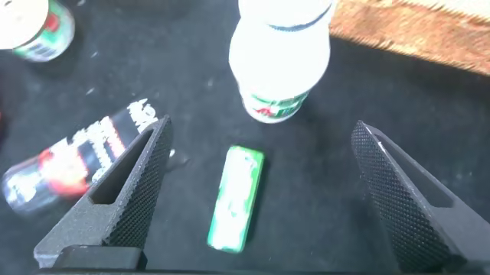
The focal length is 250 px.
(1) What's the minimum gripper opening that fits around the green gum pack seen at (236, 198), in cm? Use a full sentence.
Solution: The estimated width of the green gum pack seen at (236, 198) is 3.1 centimeters.
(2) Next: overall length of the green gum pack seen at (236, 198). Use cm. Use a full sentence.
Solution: The estimate for the length of the green gum pack seen at (236, 198) is 8.6 centimeters.
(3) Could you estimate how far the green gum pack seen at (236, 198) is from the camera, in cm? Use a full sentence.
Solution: Relative to the camera, the green gum pack seen at (236, 198) sits at a depth of 20.4 centimeters.
